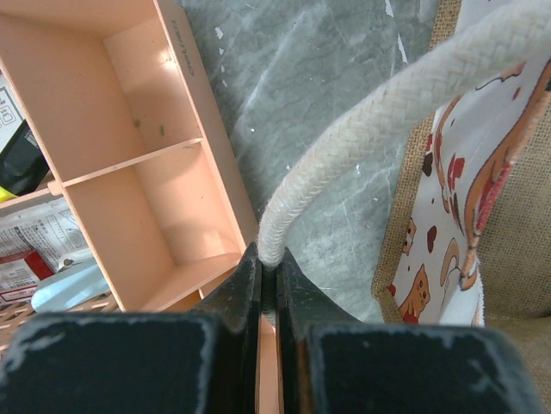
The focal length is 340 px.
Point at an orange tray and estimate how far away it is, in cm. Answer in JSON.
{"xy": [112, 95], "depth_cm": 21.9}
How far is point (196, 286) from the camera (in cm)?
20.1
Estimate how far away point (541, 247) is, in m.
0.22
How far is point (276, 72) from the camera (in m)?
0.22
